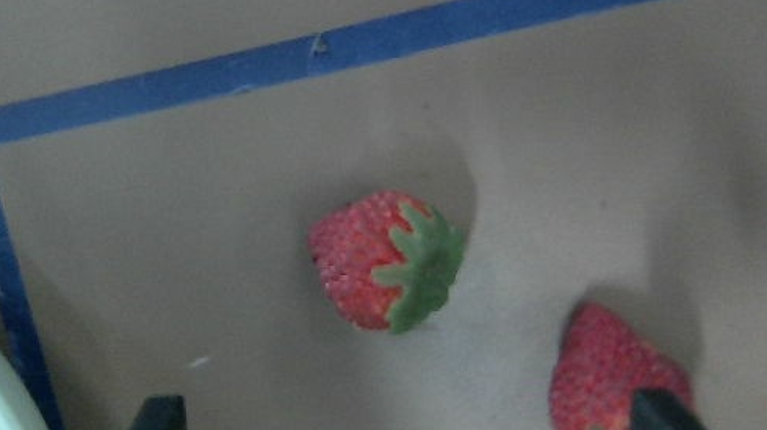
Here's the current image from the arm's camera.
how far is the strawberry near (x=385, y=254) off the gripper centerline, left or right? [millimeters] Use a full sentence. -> Lining my fingers up with the strawberry near (x=385, y=254) takes a sideways move of 4mm left.
